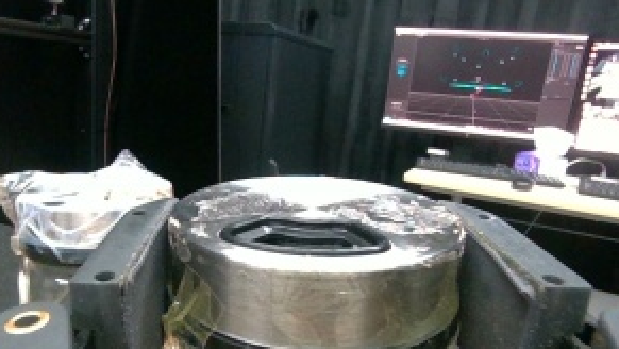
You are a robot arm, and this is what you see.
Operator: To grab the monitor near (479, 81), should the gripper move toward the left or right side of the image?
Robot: right
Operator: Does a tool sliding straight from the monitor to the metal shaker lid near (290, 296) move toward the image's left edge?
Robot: yes
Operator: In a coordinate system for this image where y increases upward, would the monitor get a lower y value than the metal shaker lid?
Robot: no
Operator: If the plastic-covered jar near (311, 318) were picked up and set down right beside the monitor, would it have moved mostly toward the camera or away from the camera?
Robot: away from the camera
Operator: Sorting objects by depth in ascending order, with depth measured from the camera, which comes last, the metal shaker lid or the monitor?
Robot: the monitor
